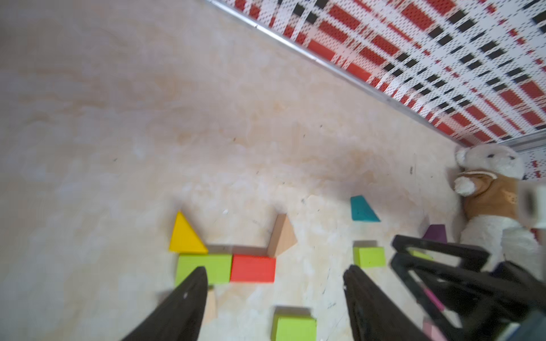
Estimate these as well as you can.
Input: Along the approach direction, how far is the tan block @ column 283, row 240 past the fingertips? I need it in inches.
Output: Approx. 4.9 in
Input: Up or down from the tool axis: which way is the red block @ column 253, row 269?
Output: Down
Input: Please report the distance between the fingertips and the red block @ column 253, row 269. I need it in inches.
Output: Approx. 6.6 in
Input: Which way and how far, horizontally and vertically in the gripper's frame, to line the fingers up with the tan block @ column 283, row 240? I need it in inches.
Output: 0.4 in right, 4.2 in down
